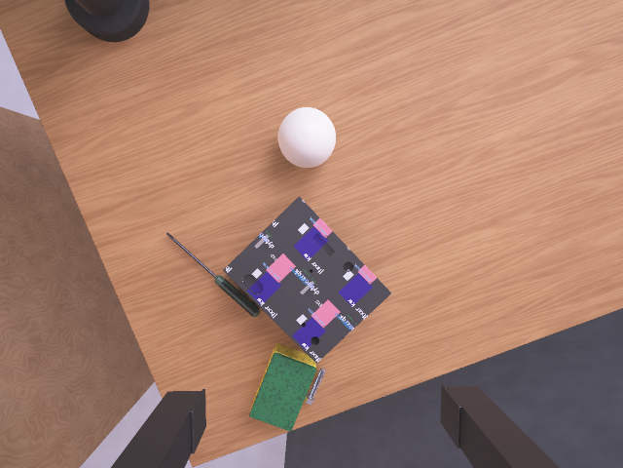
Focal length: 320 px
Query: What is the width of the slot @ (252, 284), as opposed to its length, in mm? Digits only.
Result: 15
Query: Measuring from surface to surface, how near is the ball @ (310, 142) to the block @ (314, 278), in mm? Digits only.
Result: 35
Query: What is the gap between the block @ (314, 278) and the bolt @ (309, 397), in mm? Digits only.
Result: 35
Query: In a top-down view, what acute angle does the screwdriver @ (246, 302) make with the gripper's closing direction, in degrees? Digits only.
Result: 43
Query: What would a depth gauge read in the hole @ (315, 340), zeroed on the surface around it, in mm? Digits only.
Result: 19
